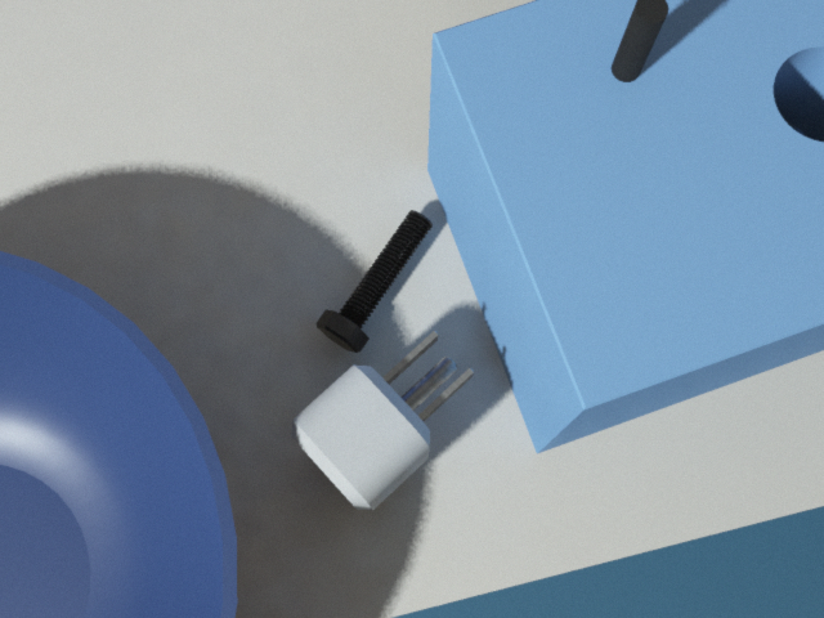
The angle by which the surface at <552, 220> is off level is 0 degrees.
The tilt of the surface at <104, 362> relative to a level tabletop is 61 degrees.
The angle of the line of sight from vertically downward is 15 degrees.
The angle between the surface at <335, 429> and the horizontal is 0 degrees.
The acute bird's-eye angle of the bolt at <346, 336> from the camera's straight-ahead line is 34 degrees.
